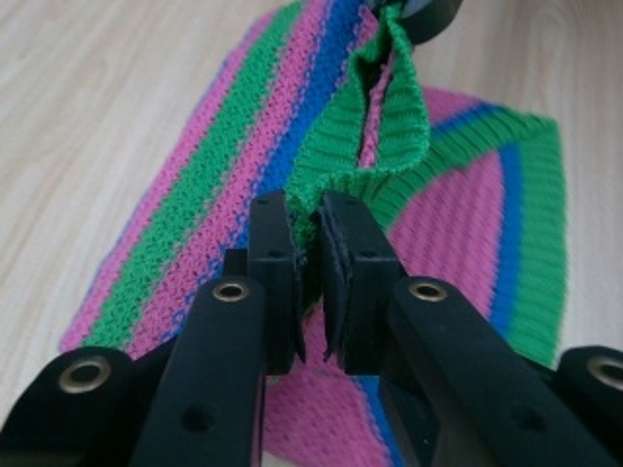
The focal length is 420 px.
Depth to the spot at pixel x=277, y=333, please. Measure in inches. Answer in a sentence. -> The spot at pixel x=277, y=333 is at a depth of 3.3 in.
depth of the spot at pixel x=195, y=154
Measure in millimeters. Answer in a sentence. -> Looking through the camera, the spot at pixel x=195, y=154 is about 193 mm away.
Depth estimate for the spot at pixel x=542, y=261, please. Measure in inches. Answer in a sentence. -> From where the picture was taken, the spot at pixel x=542, y=261 is about 6.4 in away.
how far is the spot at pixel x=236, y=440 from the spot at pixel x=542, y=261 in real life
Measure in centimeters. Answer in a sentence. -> The distance of the spot at pixel x=542, y=261 from the spot at pixel x=236, y=440 is about 14.8 cm.
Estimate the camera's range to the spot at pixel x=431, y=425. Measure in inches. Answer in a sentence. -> The spot at pixel x=431, y=425 has a depth from the camera of 2.6 in.
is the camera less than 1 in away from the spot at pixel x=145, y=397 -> no
